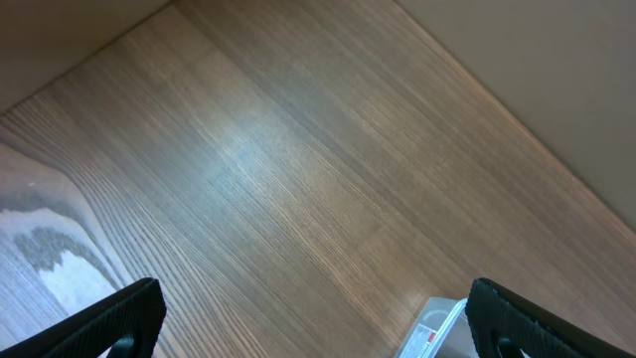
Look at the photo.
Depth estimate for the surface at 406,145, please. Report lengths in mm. 488 millimeters
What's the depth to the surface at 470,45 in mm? 497 millimeters
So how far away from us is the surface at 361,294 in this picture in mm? 434 millimeters
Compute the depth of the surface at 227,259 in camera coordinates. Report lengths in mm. 431 millimeters
